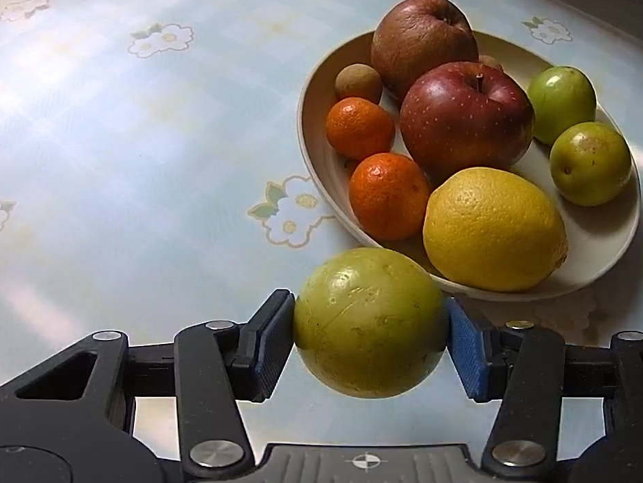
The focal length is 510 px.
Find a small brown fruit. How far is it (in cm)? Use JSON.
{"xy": [358, 80], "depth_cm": 25.5}
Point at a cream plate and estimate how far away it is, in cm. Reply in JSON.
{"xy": [617, 244], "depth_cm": 22.4}
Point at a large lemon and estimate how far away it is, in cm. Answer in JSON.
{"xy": [494, 228], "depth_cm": 18.7}
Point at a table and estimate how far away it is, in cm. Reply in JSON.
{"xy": [102, 142], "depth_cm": 23.5}
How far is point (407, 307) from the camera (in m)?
0.119
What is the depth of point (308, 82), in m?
0.247
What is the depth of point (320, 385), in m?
0.181
